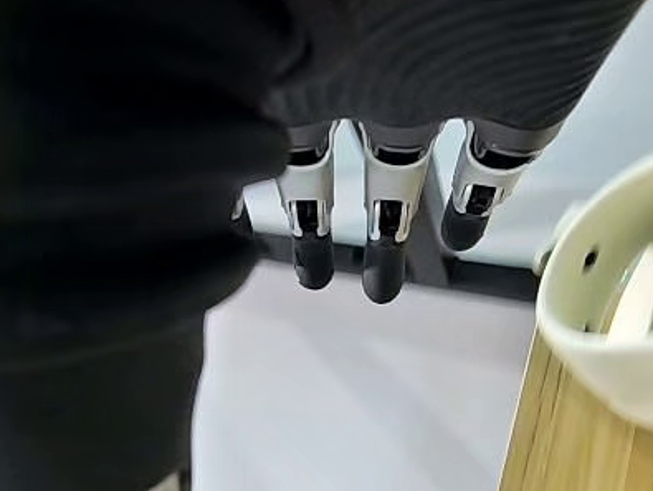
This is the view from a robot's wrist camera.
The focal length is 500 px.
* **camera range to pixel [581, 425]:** 25.9 cm
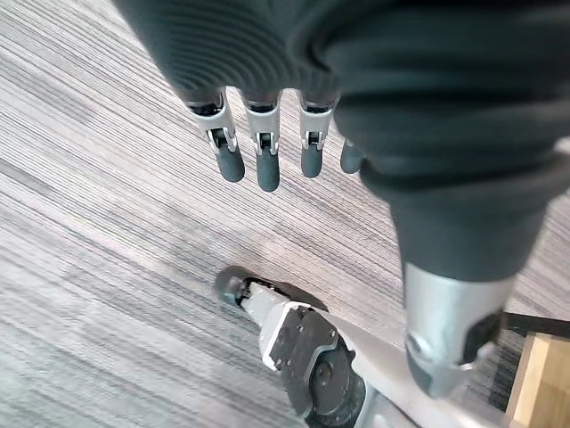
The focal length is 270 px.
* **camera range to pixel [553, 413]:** 34.5 cm
